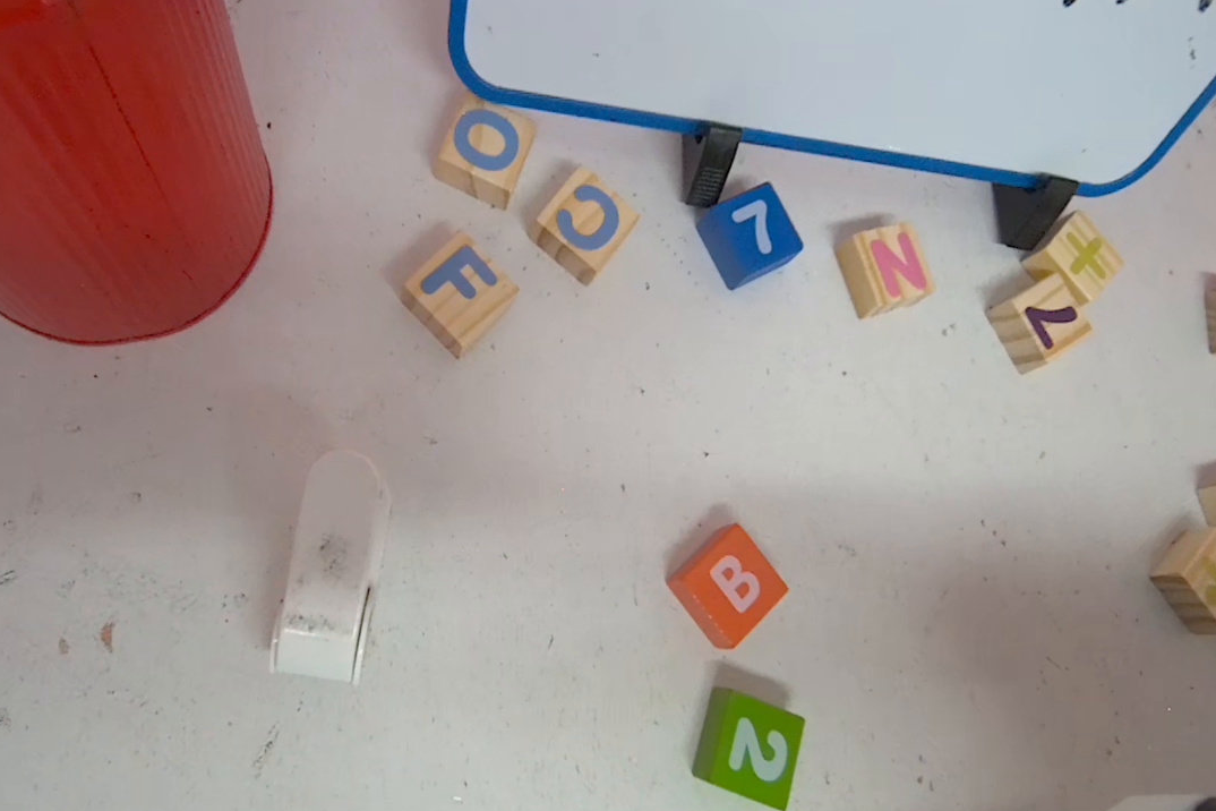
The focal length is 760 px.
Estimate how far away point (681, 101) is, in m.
0.288
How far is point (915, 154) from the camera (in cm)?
31.1
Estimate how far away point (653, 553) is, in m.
0.277
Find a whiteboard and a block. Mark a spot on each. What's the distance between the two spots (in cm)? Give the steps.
Whiteboard: at (909, 48), depth ~ 28.0 cm
Block: at (728, 586), depth ~ 26.7 cm
Gap across the image ~ 19.7 cm
Depth gap = 28.0 - 26.7 = 1.3 cm
Straight-line distance = sqrt(gap across the image**2 + depth gap**2) = sqrt(19.7**2 + 1.3**2) = 19.7 cm
